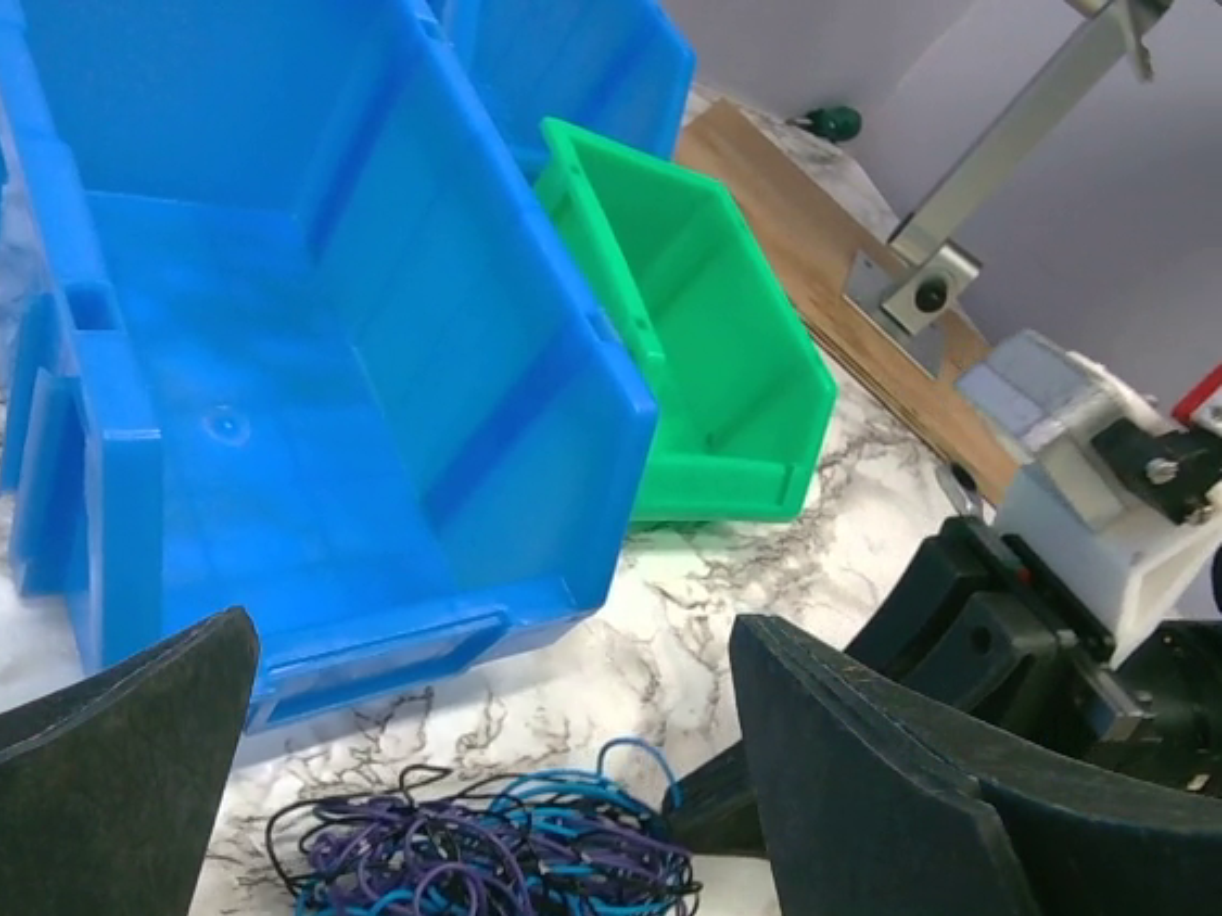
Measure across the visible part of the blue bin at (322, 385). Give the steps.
True size ≈ 15.6 cm
Edge pixels: (2, 385), (561, 247)
Size in pixels = √((561 − 2)² + (385 − 247)²) = 576 px
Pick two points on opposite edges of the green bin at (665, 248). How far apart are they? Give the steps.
True size ≈ 18.6 cm
Edge pixels: (646, 156), (755, 519)
Size in pixels = √((755 − 646)² + (519 − 156)²) = 379 px
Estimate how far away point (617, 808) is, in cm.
28.0
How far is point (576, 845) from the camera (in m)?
0.263
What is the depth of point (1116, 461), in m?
0.195
